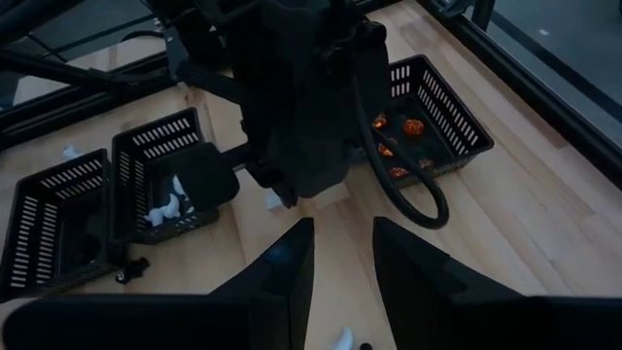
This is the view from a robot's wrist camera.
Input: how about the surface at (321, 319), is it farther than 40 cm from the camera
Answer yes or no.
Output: no
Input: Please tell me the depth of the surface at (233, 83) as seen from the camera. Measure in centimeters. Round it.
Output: 21 cm
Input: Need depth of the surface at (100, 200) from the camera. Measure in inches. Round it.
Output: 16 in
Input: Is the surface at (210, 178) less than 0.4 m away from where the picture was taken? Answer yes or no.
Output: yes
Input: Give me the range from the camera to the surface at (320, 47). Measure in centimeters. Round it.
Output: 15 cm
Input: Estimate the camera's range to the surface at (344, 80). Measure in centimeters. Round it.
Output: 17 cm
